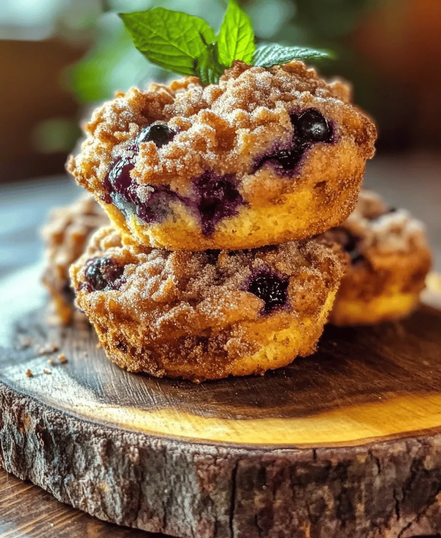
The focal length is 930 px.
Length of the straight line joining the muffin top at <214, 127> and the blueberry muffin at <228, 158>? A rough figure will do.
1 centimetre.
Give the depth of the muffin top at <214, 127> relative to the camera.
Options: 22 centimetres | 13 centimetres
22 centimetres
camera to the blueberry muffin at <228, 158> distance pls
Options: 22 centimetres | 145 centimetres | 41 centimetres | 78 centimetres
22 centimetres
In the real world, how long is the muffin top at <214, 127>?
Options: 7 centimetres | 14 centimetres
7 centimetres
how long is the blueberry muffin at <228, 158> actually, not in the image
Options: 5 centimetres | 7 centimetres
7 centimetres
